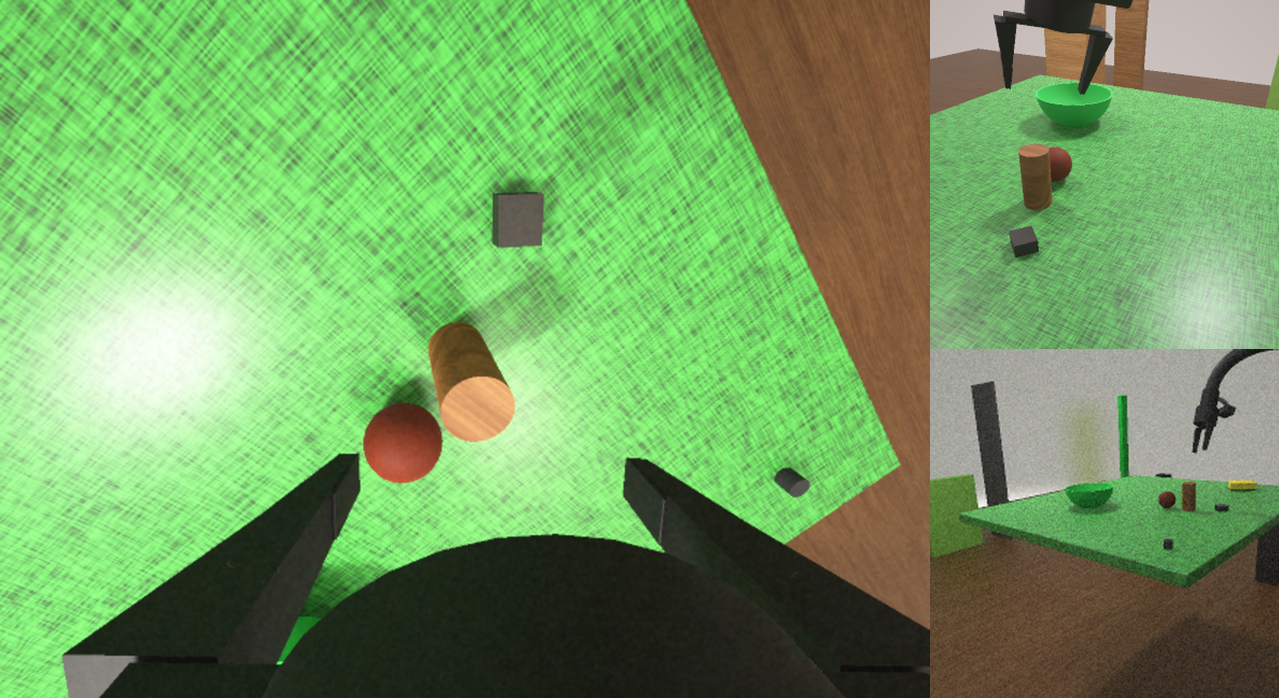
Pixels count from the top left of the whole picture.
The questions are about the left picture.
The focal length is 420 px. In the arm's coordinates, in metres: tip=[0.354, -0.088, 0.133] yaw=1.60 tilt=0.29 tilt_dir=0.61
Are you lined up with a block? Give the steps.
Block: pixel (517, 218)
Where the gripper would land: (436, 303)
Gap right in the image ~ 0.050 m
Gap up in the image ~ 0.060 m
Image right, in the arm's axes = (cos(yaw), sin(yaw)) = (cos(1.60), sin(1.60)) = (-0.029, 1.000)
Image up, in the arm's axes = (-sin(yaw), cos(yaw)) = (-1.000, -0.029)
Move = gap right * image right + gap up * image up = 0.050 * (-0.029, 1.000) + 0.060 * (-1.000, -0.029) = (-0.061, 0.048) m
Goal = tip + move = (0.354, -0.088) + (-0.061, 0.048) = (0.293, -0.040) m
Length of the move = sqrt((-0.061)**2 + 0.048**2) = 0.078 m
Lined up (within 0.02 m)? 0.078 >= 0.02, so no
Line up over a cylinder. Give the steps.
Cylinder: pixel (468, 384)
Where the gripper would land: (436, 303)
Gap right in the image ~ 0.008 m
Gap up in the image ~ -0.018 m
Image right, in the arm's axes = (cos(yaw), sin(yaw)) = (cos(1.60), sin(1.60)) = (-0.029, 1.000)
Image up, in the arm's axes = (-sin(yaw), cos(yaw)) = (-1.000, -0.029)
Move = gap right * image right + gap up * image up = 0.008 * (-0.029, 1.000) + (-0.018) * (-1.000, -0.029) = (0.018, 0.009) m
Goal = tip + move = (0.354, -0.088) + (0.018, 0.009) = (0.372, -0.079) m
Length of the move = sqrt(0.018**2 + 0.009**2) = 0.02012 m
Lined up before moving (within 0.02 m)? 0.02012 >= 0.02, so no
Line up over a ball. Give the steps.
Ball: pixel (403, 442)
Where the gripper would land: (436, 303)
Gap right in the image ~ -0.028 m
Gap up in the image ~ -0.078 m
Image right, in the arm's axes = (cos(yaw), sin(yaw)) = (cos(1.60), sin(1.60)) = (-0.029, 1.000)
Image up, in the arm's axes = (-sin(yaw), cos(yaw)) = (-1.000, -0.029)
Move = gap right * image right + gap up * image up = -0.028 * (-0.029, 1.000) + (-0.078) * (-1.000, -0.029) = (0.079, -0.026) m
Goal = tip + move = (0.354, -0.088) + (0.079, -0.026) = (0.433, -0.114) m
Length of the move = sqrt(0.079**2 + (-0.026)**2) = 0.083 m
Lined up before moving (within 0.02 m)? 0.083 >= 0.02, so no
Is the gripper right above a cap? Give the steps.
Cap: pixel (793, 482)
Where the gripper would land: (436, 303)
Gap right in the image ~ 0.343 m
Gap up in the image ~ -0.186 m
Image right, in the arm's axes = (cos(yaw), sin(yaw)) = (cos(1.60), sin(1.60)) = (-0.029, 1.000)
Image up, in the arm's axes = (-sin(yaw), cos(yaw)) = (-1.000, -0.029)
Move = gap right * image right + gap up * image up = 0.343 * (-0.029, 1.000) + (-0.186) * (-1.000, -0.029) = (0.176, 0.348) m
Goal = tip + move = (0.354, -0.088) + (0.176, 0.348) = (0.530, 0.260) m
Length of the move = sqrt(0.176**2 + 0.348**2) = 0.390 m
Lined up (within 0.02 m)? 0.390 >= 0.02, so no
